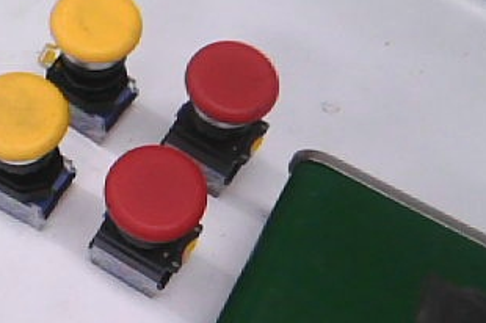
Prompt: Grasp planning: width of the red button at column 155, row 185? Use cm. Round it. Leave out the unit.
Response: 4

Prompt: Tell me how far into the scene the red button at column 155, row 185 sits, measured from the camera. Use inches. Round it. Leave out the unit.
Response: 11

